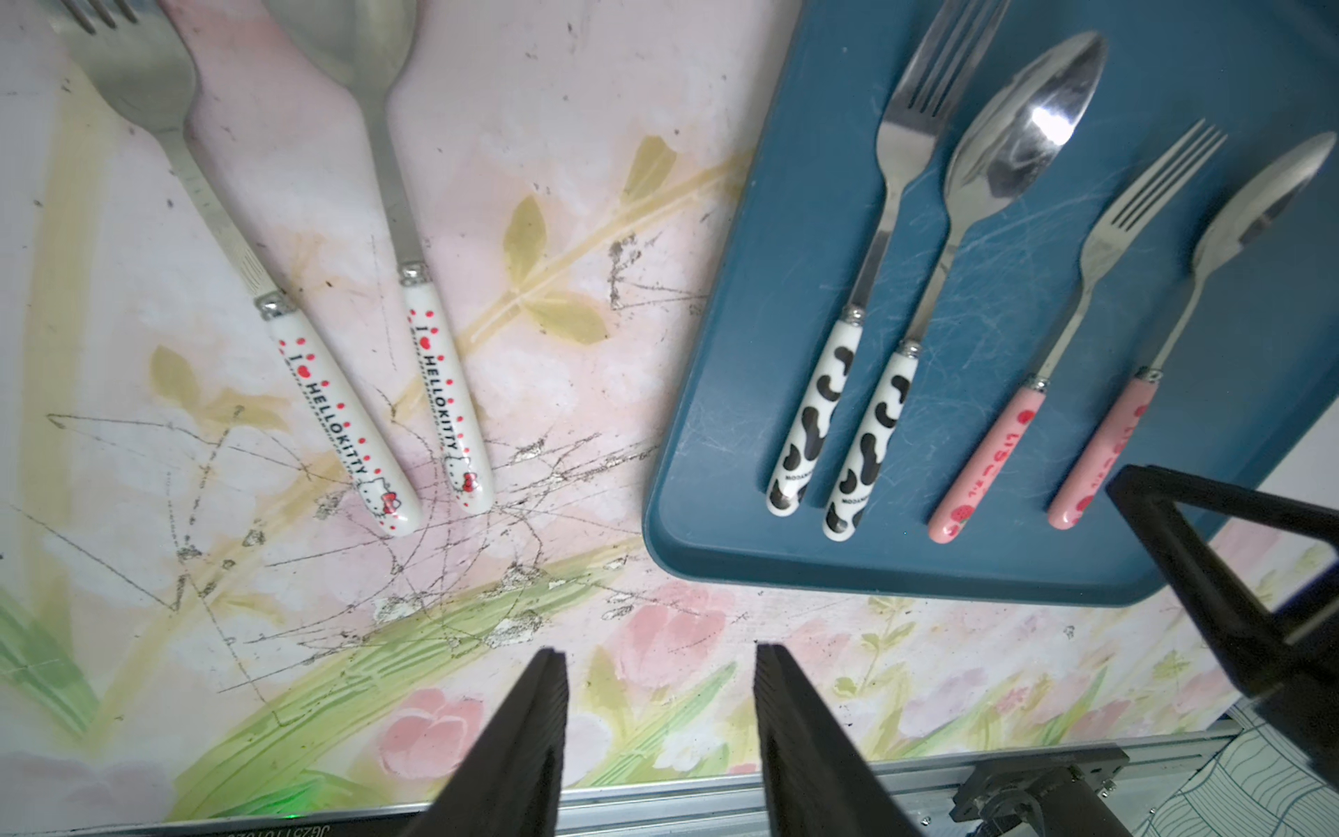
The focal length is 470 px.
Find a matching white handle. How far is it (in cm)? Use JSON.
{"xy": [383, 486], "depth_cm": 16.3}
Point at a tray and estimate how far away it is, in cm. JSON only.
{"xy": [1006, 298], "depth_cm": 19.4}
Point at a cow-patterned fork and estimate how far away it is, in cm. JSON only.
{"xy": [950, 50], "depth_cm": 14.3}
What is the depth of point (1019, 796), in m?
0.43
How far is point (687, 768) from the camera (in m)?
0.31
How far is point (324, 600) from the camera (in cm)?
19.1
